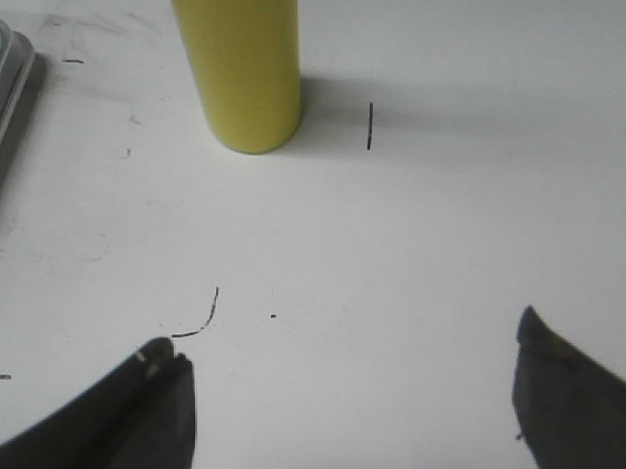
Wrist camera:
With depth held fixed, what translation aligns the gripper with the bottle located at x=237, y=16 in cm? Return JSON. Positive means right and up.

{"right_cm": -5.0, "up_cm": 7.1}

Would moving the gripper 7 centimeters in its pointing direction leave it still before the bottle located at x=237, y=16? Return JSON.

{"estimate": true}

